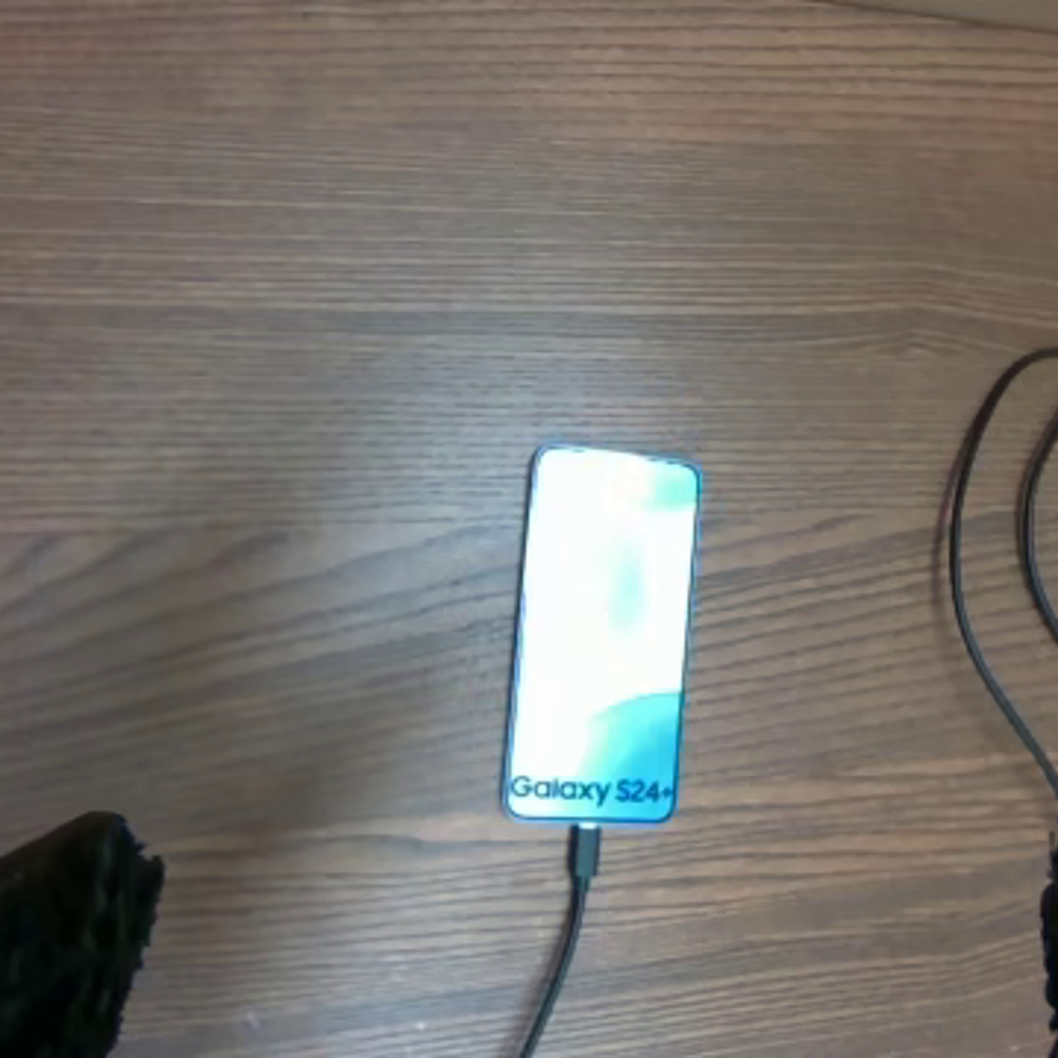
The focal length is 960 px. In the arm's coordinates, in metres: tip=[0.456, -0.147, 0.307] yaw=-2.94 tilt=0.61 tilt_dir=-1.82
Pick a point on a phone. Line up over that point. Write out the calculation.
Phone: pixel (612, 527)
Spot straight below the gripper: (383, 675)
Gap right in the picture ≈ 0.094 m
Gap up in the picture ≈ 0.065 m
Picture right, in the arm's axes = (cos(yaw), sin(yaw)) = (cos(-2.94), sin(-2.94)) = (-0.980, -0.200)
Picture up, in the arm's axes = (-sin(yaw), cos(yaw)) = (0.200, -0.980)
Move = gap right × picture right + gap up × picture up = 0.094 × (-0.980, -0.200) + 0.065 × (0.200, -0.980) = (-0.079, -0.083) m
Goal = tip + move = (0.456, -0.147) + (-0.079, -0.083) = (0.377, -0.230) m
Distance to move = √((-0.079)² + (-0.083)²) = 0.115 m
Already lined up (within 0.02 m)? 0.115 ≥ 0.02, so no
